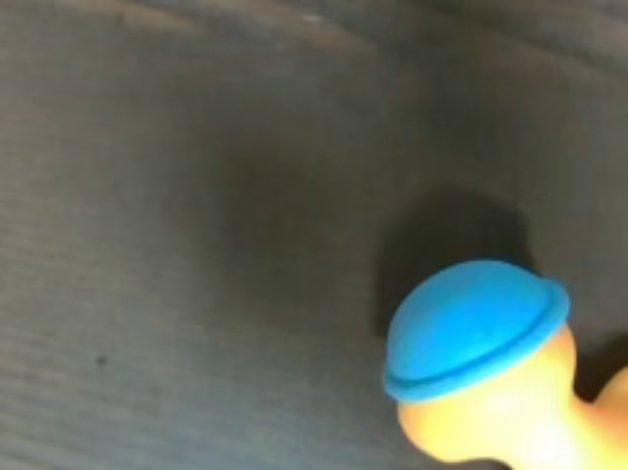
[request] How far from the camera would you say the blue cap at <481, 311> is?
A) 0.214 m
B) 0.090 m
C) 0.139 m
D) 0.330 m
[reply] A)
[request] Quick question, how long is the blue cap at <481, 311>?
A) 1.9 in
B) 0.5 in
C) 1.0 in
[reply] A)
